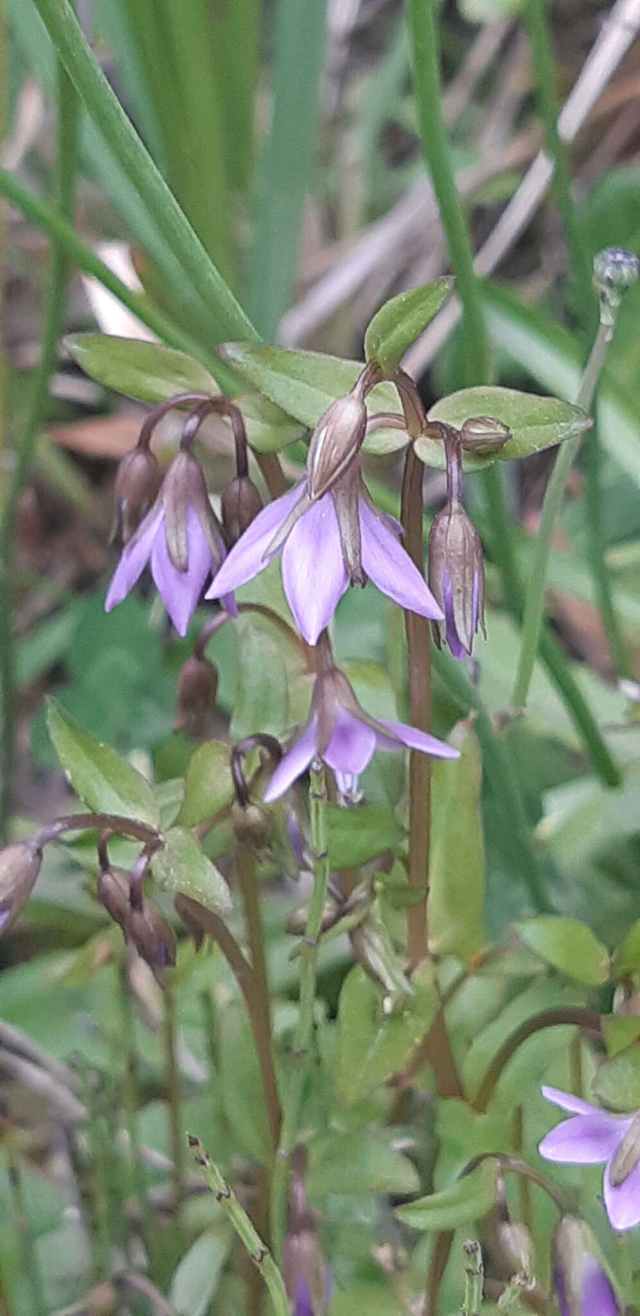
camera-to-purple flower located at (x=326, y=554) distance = 0.16 m
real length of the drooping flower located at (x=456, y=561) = 0.02 m
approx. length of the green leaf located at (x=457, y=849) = 0.02 m
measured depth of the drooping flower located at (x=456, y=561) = 0.16 m
